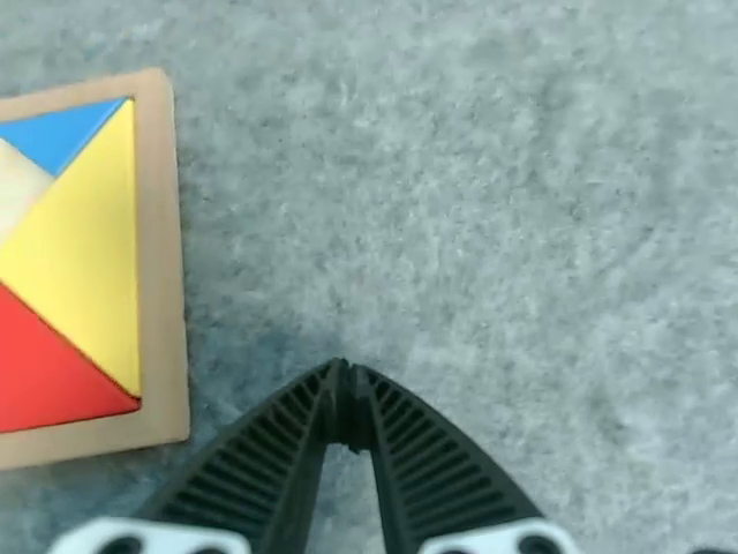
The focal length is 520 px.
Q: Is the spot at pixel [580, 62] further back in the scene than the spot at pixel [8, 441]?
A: Yes.
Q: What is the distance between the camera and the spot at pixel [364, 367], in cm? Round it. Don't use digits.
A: Thirteen centimetres.
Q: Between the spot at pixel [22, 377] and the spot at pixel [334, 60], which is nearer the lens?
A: The spot at pixel [22, 377].
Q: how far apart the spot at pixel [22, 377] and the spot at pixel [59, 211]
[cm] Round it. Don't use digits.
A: Five centimetres.
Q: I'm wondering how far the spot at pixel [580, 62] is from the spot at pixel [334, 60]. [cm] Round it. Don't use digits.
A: Eight centimetres.
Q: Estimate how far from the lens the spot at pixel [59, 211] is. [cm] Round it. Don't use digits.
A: Sixteen centimetres.
